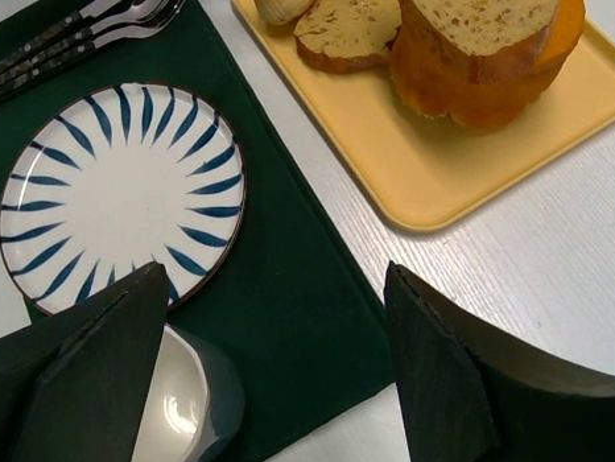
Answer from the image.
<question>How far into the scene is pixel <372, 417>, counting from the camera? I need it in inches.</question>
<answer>14 inches</answer>
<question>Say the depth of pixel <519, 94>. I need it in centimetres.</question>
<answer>34 centimetres</answer>
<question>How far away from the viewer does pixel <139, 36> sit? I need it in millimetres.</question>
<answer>458 millimetres</answer>
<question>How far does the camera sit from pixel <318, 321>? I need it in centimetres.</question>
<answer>35 centimetres</answer>
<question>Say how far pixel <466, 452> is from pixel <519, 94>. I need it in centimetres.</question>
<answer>31 centimetres</answer>
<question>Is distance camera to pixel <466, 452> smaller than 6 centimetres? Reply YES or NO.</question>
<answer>NO</answer>
